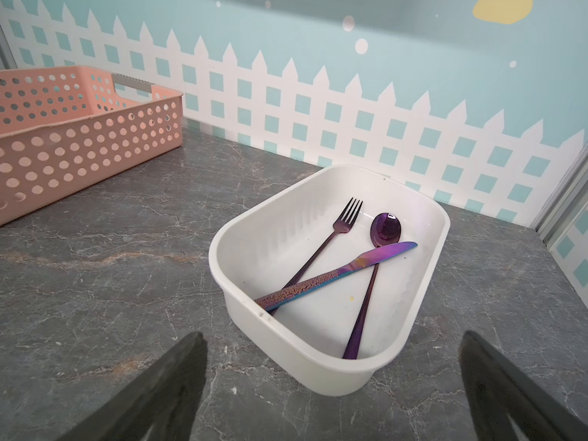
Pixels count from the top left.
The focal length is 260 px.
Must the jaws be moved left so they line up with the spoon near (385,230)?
nope
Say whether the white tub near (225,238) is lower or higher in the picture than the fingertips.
higher
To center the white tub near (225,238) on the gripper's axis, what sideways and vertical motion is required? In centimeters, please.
left: 9 cm / down: 3 cm
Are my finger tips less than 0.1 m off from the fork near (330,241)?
nope
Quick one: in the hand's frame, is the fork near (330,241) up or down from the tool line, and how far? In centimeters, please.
down: 10 cm
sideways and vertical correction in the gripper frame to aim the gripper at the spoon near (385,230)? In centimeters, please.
right: 7 cm / down: 9 cm
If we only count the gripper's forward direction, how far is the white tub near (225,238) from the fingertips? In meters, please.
about 0.12 m
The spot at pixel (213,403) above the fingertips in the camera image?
nope
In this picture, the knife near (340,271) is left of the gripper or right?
right
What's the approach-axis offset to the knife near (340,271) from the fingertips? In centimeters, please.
about 16 cm
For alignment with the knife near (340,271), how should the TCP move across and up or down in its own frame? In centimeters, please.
right: 1 cm / down: 10 cm
